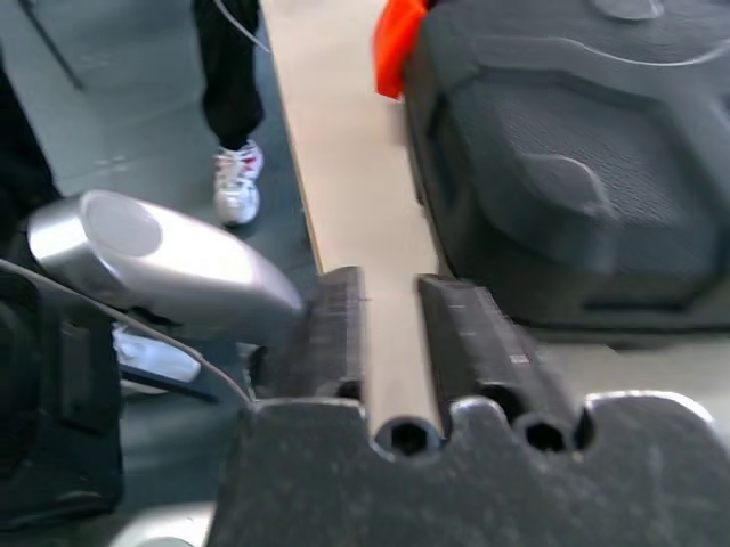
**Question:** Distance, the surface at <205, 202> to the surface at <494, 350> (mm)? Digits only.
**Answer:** 1098

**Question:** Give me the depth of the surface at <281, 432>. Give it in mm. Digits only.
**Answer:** 52

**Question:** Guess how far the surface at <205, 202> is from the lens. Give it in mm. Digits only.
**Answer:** 1083

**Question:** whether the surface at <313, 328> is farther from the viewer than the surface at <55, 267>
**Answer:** No

